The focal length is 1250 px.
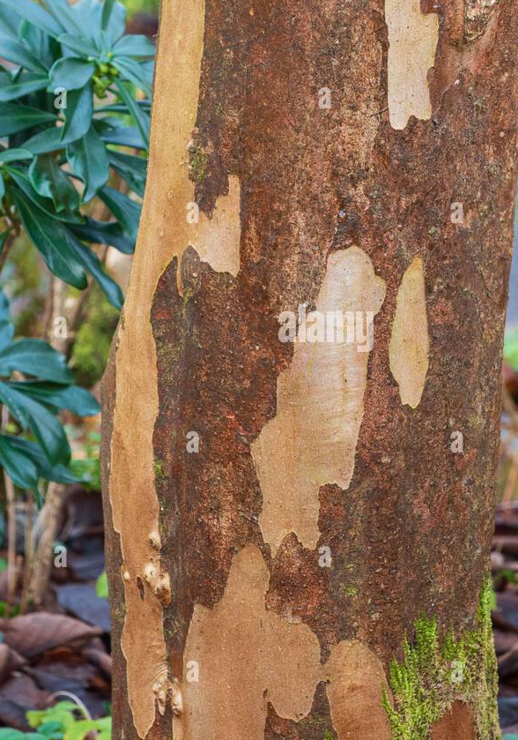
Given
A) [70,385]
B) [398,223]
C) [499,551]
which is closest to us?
[398,223]

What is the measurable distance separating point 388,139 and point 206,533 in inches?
24.1

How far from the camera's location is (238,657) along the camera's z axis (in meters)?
1.81

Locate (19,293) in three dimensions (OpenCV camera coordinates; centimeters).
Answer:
(-78, -25, 409)

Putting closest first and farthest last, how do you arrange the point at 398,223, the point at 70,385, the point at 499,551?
1. the point at 398,223
2. the point at 70,385
3. the point at 499,551

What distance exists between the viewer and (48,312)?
3.47 m

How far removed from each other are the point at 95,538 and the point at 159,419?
212 cm

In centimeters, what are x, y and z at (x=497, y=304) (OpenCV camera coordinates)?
(35, -10, 183)

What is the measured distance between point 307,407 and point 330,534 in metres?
0.18

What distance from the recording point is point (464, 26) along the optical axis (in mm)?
1677

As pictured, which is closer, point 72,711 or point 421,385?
point 421,385

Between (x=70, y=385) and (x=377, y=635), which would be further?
(x=70, y=385)

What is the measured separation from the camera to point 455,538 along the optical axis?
6.04 feet

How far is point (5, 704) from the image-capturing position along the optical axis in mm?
2984

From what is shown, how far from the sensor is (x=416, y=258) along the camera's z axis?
1.71 meters

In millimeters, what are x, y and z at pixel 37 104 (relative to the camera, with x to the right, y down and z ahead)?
(-435, -521, 2476)

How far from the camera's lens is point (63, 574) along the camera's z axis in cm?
368

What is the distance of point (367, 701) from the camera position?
5.90ft

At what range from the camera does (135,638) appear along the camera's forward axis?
6.36ft

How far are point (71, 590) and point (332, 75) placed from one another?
2.20m

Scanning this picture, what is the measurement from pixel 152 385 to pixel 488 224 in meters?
0.54

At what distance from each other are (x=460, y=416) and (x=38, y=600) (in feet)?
6.37

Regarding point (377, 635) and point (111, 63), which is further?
point (111, 63)
